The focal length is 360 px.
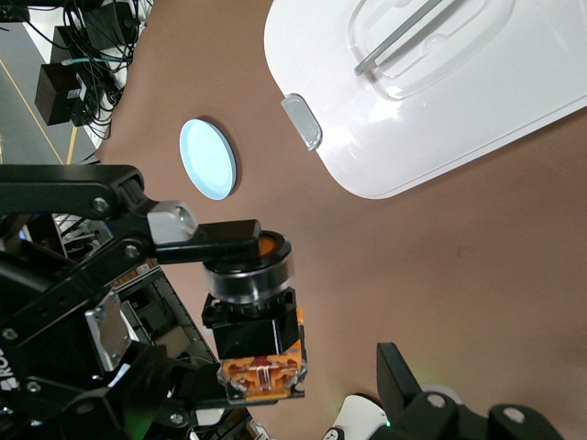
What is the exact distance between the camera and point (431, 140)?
31.7 centimetres

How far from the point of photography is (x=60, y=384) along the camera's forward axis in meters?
0.232

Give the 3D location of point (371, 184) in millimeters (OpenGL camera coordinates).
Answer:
(79, 39, -374)

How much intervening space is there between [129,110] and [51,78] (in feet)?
0.763

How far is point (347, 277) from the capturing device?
2.207 ft

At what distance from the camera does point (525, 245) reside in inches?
17.33

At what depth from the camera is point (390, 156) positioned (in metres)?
0.348

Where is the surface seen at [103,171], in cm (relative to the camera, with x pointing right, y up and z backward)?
(-11.1, 2.9, -20.3)

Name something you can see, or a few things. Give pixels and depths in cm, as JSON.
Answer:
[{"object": "orange switch", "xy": [255, 316], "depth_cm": 22.2}]

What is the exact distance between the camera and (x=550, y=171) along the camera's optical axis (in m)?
0.392

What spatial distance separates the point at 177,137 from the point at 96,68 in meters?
0.314

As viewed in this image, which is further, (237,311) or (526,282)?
(526,282)

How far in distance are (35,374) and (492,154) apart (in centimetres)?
48.7

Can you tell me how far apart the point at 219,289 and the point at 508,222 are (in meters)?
0.389

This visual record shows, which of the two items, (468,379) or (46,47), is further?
(46,47)

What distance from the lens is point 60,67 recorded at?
38.25 inches

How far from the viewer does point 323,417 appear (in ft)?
3.106

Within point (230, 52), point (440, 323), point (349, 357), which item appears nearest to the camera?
point (440, 323)
